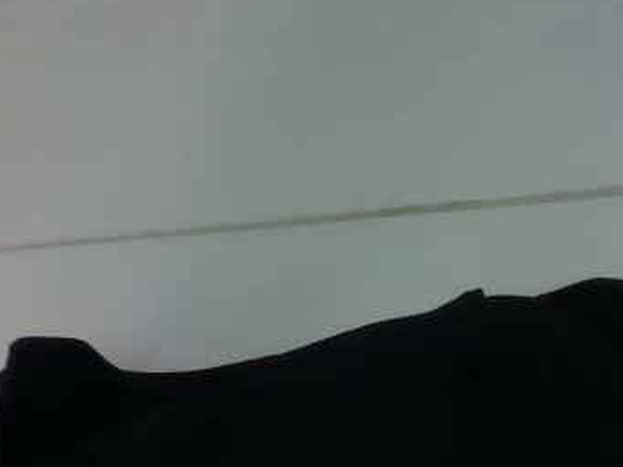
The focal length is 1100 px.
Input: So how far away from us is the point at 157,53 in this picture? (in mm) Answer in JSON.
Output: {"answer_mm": 699}
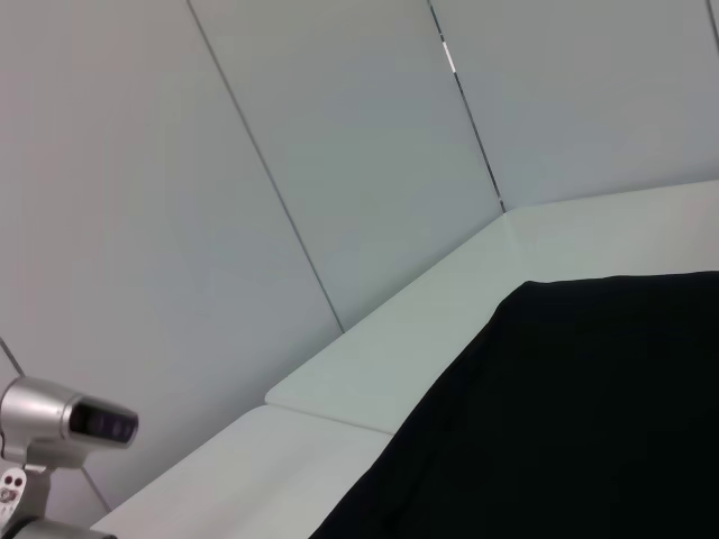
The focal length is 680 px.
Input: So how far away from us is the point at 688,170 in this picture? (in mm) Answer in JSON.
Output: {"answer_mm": 934}
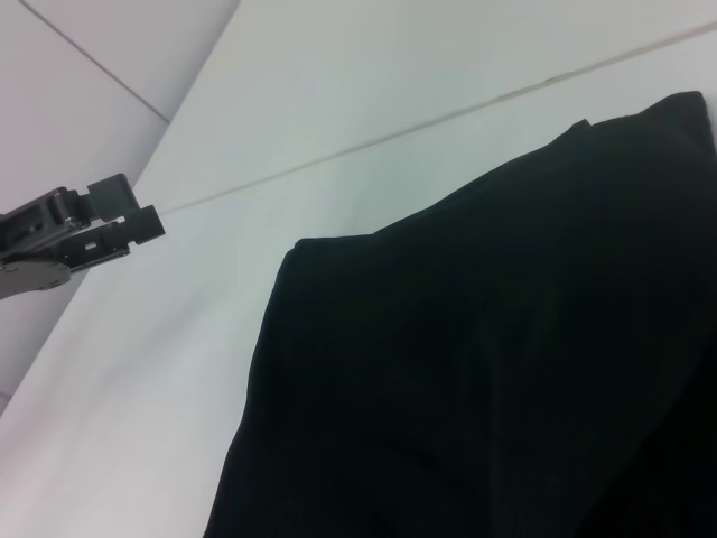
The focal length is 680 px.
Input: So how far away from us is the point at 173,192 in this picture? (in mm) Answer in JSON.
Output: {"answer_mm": 724}
